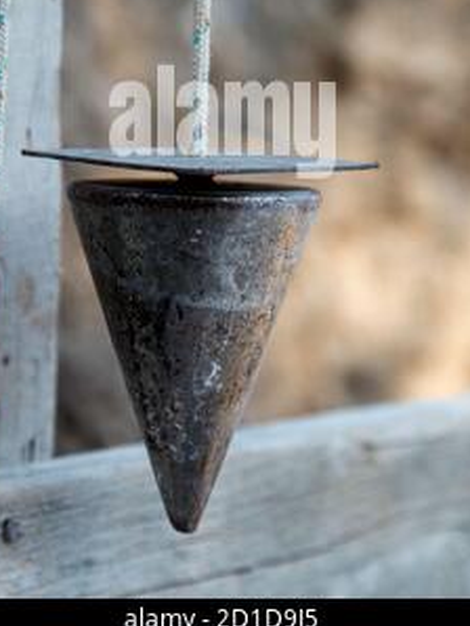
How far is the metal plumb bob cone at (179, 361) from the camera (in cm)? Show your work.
Edge pixels: (189, 155), (189, 533)
Actual span ≈ 7.6 cm
Span in the image = 533 − 155 = 378 px
Focal length ≈ 3560 px
Distance from the camera = focal length × actual span ÷ span in the image = 3560 × 7.6 ÷ 378 = 71.6 cm
